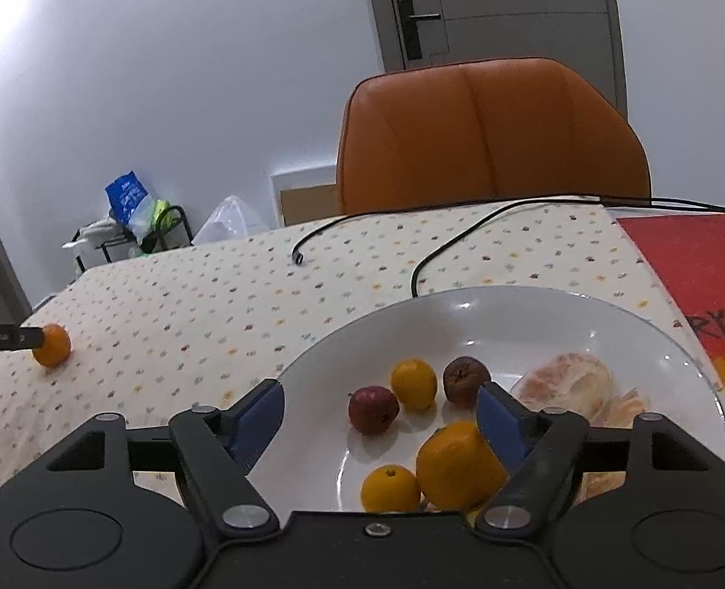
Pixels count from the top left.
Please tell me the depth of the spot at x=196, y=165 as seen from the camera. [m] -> Approximately 1.770 m
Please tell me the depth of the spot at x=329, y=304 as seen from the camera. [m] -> Approximately 0.350 m
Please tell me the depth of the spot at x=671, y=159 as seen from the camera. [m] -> Approximately 1.072 m
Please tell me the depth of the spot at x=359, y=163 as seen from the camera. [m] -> Approximately 0.536 m
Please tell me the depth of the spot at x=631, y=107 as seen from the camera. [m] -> Approximately 1.285 m
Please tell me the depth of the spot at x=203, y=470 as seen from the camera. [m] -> Approximately 0.070 m
